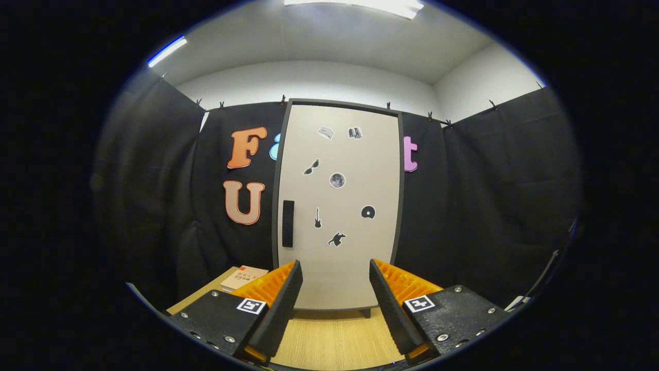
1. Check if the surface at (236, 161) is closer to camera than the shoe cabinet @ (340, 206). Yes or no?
No
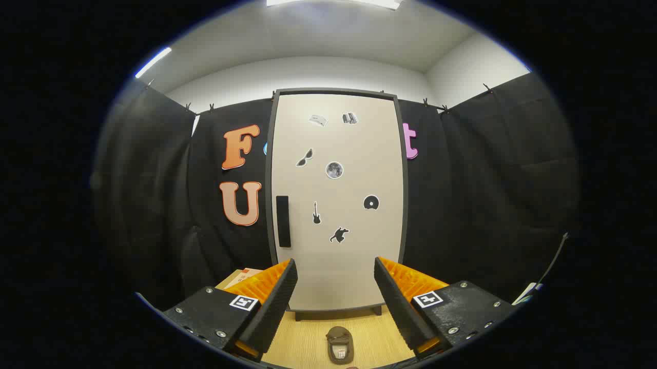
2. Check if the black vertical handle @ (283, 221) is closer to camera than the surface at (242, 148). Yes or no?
Yes
